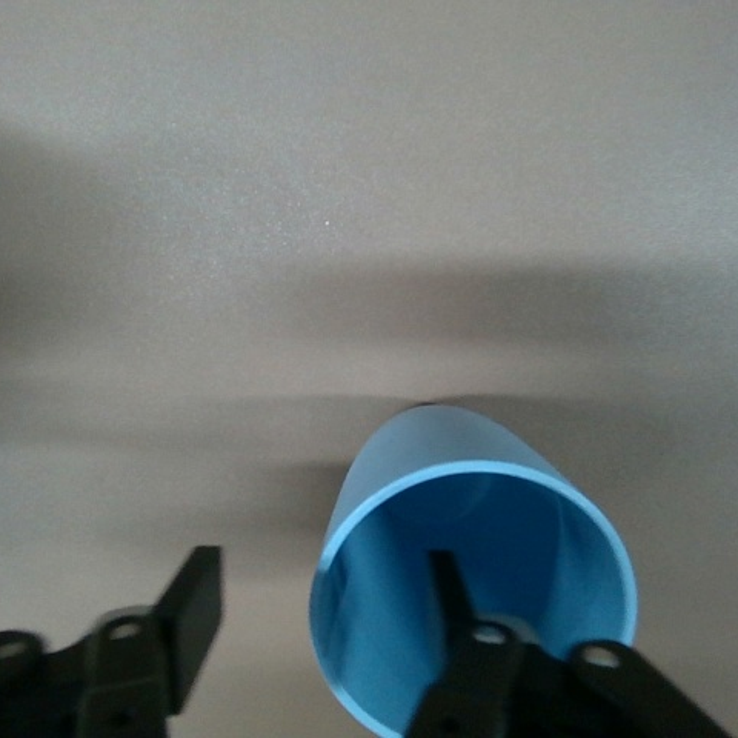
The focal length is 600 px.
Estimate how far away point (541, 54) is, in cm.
21.2
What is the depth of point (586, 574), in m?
0.165
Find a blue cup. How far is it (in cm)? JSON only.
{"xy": [568, 585], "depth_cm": 17.5}
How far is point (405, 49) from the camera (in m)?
0.213
